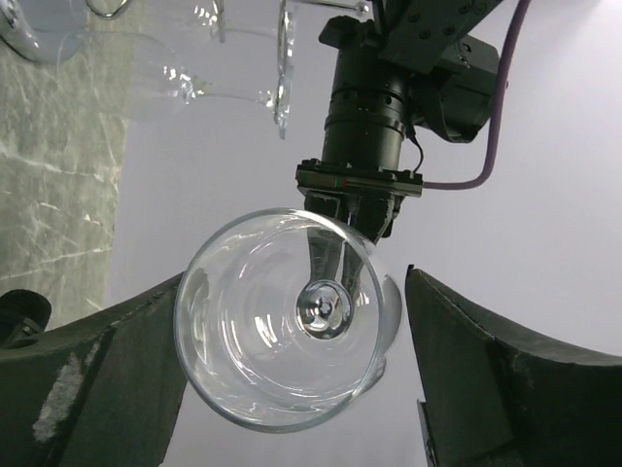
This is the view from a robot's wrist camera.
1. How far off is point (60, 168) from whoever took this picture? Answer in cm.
Close to 41.9 cm.
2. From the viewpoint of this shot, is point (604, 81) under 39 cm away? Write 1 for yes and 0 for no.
0
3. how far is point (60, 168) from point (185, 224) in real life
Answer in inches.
Around 8.3 in, point to point.
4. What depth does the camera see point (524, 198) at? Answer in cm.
I'd estimate 60.9 cm.
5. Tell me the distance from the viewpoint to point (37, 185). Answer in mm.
Maybe 378 mm.
